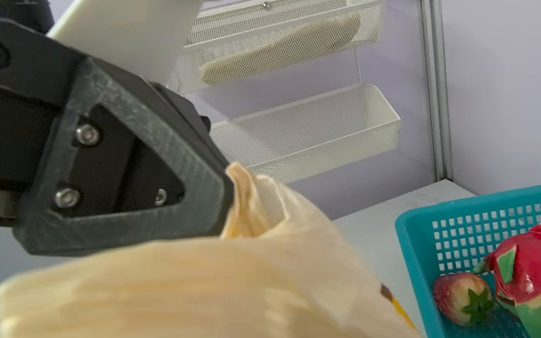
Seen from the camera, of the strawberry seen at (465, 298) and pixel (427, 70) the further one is pixel (427, 70).
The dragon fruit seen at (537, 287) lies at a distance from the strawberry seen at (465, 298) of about 7.4 cm.
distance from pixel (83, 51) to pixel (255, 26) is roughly 49.4 cm
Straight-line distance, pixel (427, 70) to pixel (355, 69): 15.8 cm.
